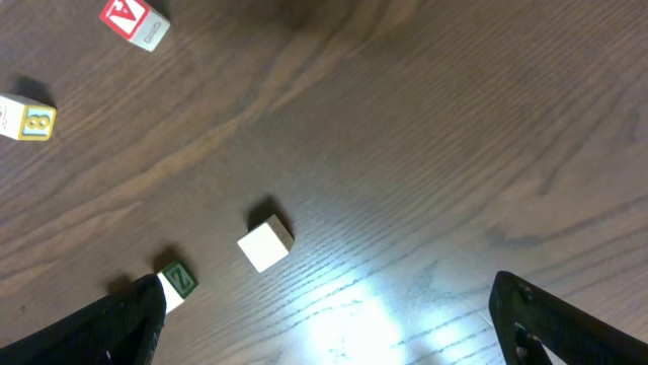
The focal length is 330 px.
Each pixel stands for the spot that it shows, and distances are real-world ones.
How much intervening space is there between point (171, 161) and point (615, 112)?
14.37 inches

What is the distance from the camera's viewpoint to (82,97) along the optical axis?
28.3 cm

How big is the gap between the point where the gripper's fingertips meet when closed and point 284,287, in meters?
0.21

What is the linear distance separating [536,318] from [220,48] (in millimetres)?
276

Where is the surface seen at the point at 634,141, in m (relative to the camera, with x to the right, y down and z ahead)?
(0.249, -0.031, 0.259)

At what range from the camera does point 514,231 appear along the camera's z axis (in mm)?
272

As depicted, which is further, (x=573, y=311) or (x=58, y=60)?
(x=58, y=60)

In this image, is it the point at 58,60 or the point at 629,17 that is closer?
the point at 629,17

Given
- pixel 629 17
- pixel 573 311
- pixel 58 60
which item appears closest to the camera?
pixel 573 311

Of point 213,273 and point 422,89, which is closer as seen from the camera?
point 422,89

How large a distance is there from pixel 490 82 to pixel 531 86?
0.03 m

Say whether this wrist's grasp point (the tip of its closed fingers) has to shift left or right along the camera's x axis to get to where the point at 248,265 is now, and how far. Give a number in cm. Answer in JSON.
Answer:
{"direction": "left", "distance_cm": 6.4}

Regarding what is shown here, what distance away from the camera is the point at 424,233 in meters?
0.28

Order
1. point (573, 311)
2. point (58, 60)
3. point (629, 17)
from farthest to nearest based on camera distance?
point (58, 60), point (629, 17), point (573, 311)

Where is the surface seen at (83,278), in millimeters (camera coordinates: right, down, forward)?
(-220, 90, 301)

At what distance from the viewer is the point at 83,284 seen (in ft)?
0.99

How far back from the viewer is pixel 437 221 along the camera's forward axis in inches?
10.83

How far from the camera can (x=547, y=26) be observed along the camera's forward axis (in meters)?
0.25

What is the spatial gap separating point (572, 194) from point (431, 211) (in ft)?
0.38

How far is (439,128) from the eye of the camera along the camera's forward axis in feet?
0.88

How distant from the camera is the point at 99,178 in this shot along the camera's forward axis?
290 millimetres

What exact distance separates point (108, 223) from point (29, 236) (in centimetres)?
7.9

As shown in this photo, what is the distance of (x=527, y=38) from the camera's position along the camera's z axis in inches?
10.05

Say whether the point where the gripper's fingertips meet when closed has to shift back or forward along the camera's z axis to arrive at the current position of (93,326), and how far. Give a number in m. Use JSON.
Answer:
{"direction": "back", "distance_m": 0.027}

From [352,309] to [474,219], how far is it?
129 millimetres

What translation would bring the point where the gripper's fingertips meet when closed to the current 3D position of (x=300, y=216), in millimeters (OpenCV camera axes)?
(-18, -5, 187)

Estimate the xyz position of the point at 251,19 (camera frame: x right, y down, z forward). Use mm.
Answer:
(-57, -132, 267)
